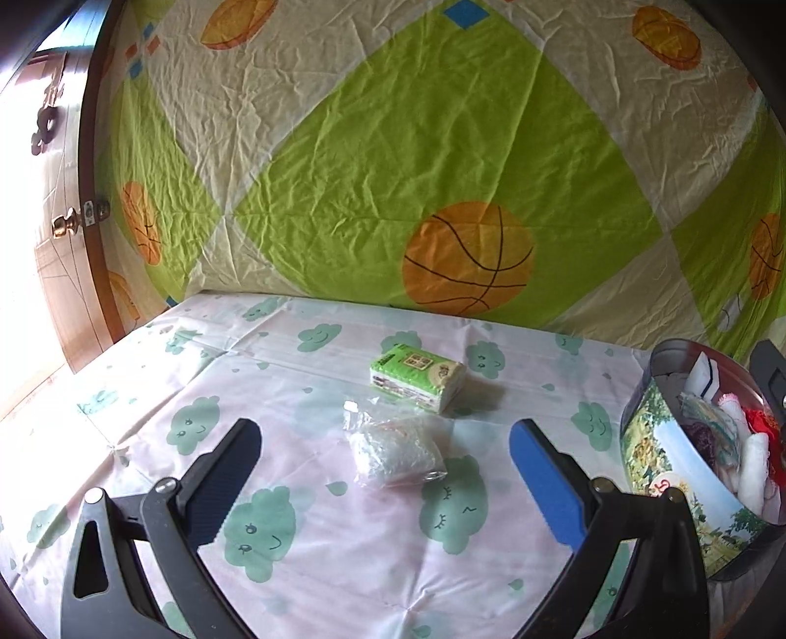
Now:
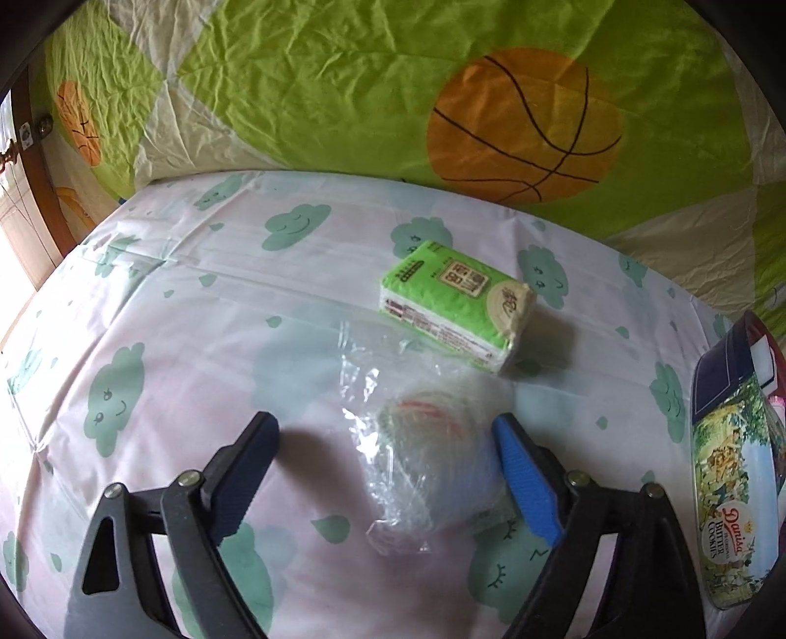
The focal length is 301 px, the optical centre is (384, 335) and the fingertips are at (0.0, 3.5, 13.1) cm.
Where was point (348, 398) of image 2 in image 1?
[350, 426]
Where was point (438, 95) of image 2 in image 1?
[406, 246]
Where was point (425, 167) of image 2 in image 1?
[404, 296]
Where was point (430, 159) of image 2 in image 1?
[406, 290]
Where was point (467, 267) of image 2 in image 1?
[420, 355]
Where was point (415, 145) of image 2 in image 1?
[396, 281]
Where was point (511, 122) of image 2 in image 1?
[454, 258]
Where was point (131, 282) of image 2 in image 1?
[203, 361]
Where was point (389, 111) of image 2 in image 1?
[377, 259]
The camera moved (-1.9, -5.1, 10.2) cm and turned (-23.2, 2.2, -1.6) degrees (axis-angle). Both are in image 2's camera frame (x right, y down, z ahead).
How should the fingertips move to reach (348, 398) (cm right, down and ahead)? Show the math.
In image 1: (350, 426)
Lens distortion: small
With the camera's turn undone = (350, 426) rotated by (23.2, -2.2, 1.6) degrees = (339, 300)
Disparity in y = 300 − 398 = -98 px
Pixels from centre = 300 − 335 = -35 px
Depth = (focal length × move down − pixels from centre × move ahead) / disparity = (301 × (-5.1) − (-35) × 10.2) / (-98) = (-1535.1 − (-357)) / (-98) = -1178.1 / (-98) = 12.0 cm
Right of the camera = (x − centre x) × depth / focal length = (348 − 384) × 12.0 / 301 = -1.4 cm
Down from the camera = (y − centre y) × depth / focal length = (398 − 335) × 12.0 / 301 = 2.5 cm
Offset = (right, down, depth) − fingertips = (-1.4, 2.5, 12.0) − (0.0, 3.5, 13.1) = (-1.4, -1.0, -1.1) cm
Between the fingers? maybe
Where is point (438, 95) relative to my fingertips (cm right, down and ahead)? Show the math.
In image 1: (406, 246)
Lens distortion: too large to triangulate
Depth by eye ≈ 15.5 cm
Right of the camera ≈ 3.8 cm
Down from the camera ≈ -16.5 cm
Offset = (right, down, depth) − fingertips = (3.8, -16.5, 15.5) − (0.0, 3.5, 13.1) = (3.8, -20.0, 2.4) cm
Between the fingers? no
